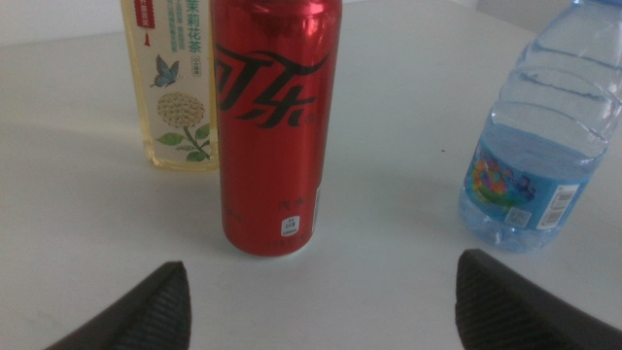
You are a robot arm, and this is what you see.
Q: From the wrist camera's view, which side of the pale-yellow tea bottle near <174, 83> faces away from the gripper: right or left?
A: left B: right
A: A
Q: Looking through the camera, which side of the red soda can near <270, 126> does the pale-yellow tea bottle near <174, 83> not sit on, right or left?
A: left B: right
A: B
